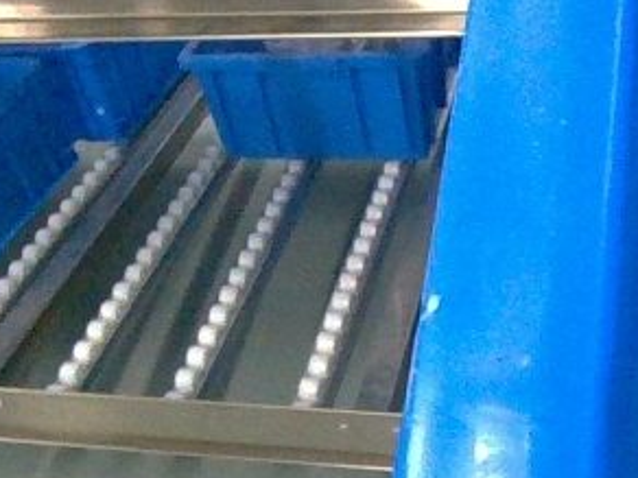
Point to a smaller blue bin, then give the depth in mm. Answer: (x=320, y=94), 1258 mm
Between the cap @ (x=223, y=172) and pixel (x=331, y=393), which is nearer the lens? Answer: cap not visible
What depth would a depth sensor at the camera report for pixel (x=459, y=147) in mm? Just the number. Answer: 84
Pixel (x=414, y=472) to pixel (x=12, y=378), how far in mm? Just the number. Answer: 1188
